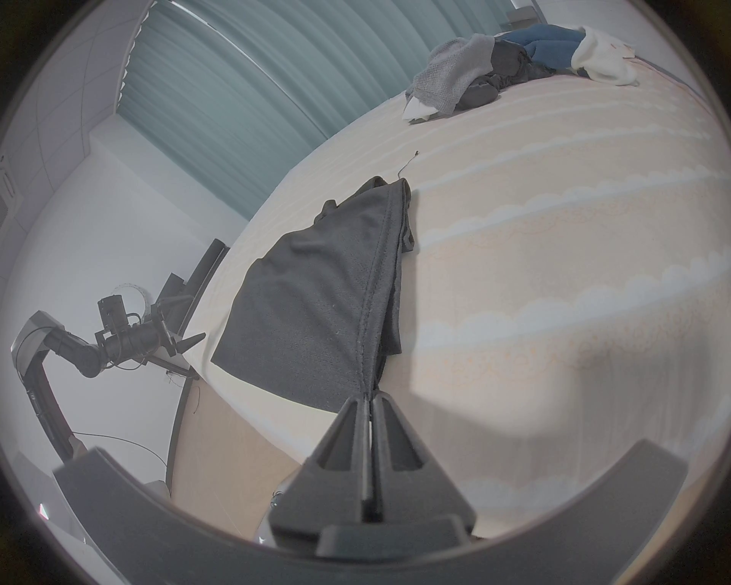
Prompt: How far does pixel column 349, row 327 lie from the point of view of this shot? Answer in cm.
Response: 12.9

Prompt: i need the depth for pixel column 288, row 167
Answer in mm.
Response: 1621

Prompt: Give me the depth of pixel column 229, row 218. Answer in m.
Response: 2.134

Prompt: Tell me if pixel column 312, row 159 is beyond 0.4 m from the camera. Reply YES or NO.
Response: YES.

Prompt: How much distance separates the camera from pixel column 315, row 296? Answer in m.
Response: 0.166

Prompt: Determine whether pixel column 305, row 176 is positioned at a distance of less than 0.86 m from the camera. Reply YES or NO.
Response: YES.

